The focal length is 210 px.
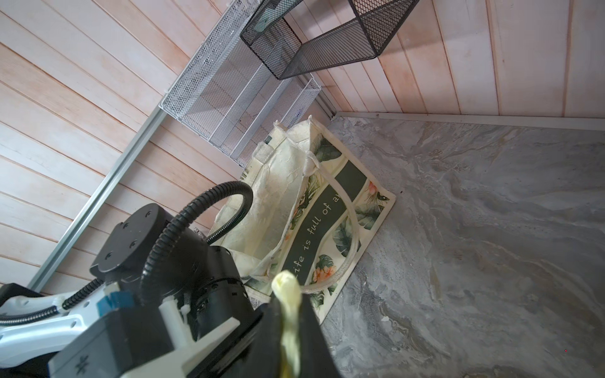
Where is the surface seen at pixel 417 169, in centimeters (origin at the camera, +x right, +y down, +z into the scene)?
(26.9, -3.1, 43.6)

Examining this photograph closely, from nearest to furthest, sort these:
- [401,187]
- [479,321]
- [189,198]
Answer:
1. [479,321]
2. [401,187]
3. [189,198]

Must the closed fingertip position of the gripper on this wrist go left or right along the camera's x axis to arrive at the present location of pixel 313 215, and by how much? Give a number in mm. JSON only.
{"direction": "right", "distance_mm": 49}

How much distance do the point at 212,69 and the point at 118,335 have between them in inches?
21.87

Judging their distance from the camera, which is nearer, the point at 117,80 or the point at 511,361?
the point at 511,361

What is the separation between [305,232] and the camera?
39.7 cm

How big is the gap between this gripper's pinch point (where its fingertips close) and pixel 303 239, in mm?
305

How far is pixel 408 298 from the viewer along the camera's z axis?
33.9 cm

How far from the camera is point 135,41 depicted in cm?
52.9

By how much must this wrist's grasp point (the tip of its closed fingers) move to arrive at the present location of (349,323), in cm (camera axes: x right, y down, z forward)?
(11.3, 18.3, 28.8)

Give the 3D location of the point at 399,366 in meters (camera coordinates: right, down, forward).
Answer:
(0.162, 0.246, 0.306)

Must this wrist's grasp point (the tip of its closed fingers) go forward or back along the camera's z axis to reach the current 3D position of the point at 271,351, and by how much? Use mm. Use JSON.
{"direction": "back", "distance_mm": 31}

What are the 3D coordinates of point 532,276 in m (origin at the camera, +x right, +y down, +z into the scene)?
(0.303, 0.105, 0.261)

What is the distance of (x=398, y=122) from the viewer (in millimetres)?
535

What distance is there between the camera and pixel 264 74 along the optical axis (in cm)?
55.4

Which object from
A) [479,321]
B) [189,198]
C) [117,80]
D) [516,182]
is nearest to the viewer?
[479,321]

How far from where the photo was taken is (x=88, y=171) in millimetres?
561

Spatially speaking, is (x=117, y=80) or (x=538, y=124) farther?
(x=117, y=80)

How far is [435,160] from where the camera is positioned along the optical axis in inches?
16.52

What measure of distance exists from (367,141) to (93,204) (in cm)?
75.4

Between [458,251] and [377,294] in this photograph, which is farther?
[377,294]

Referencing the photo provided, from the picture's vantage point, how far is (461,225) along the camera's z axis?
1.101ft

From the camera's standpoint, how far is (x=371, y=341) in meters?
0.344

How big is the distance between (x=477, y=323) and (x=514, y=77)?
1.166ft

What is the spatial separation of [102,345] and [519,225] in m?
0.443

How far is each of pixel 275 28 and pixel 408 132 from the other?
408mm

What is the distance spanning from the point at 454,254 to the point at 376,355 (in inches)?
7.52
